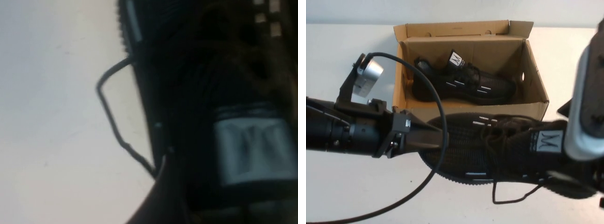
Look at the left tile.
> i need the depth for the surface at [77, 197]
36.4 centimetres
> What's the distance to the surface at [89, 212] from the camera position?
36.4 centimetres
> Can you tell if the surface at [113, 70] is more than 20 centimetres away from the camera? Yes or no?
yes
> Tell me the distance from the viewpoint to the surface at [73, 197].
36.3 centimetres
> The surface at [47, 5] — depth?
39.4 centimetres
